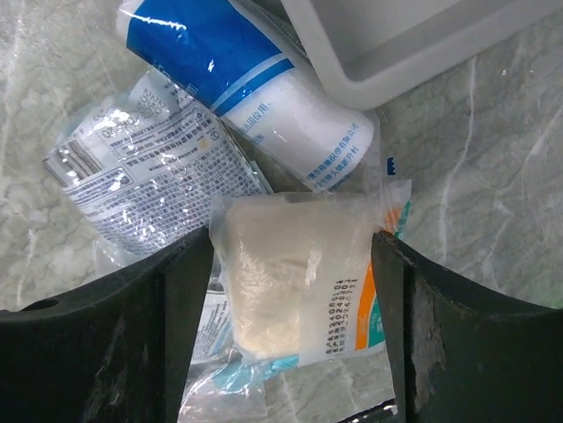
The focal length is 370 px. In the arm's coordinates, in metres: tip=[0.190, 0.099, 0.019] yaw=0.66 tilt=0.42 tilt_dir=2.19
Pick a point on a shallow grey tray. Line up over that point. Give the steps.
Shallow grey tray: at (380, 28)
Spot straight below the gripper: (298, 234)
Gap right in the image ≈ 0.028 m
Gap up in the image ≈ 0.076 m
Image right, in the arm's axes = (cos(yaw), sin(yaw)) = (cos(0.66), sin(0.66)) = (0.790, 0.613)
Image up, in the arm's axes = (-sin(yaw), cos(yaw)) = (-0.613, 0.790)
Move = gap right * image right + gap up * image up = 0.028 * (0.790, 0.613) + 0.076 * (-0.613, 0.790) = (-0.024, 0.077) m
Target = tip + move = (0.190, 0.099) + (-0.024, 0.077) = (0.166, 0.176) m
Distance to move = sqrt((-0.024)^2 + 0.077^2) = 0.081 m
Lined up to begin with (within 0.02 m)? 0.081 >= 0.02, so no
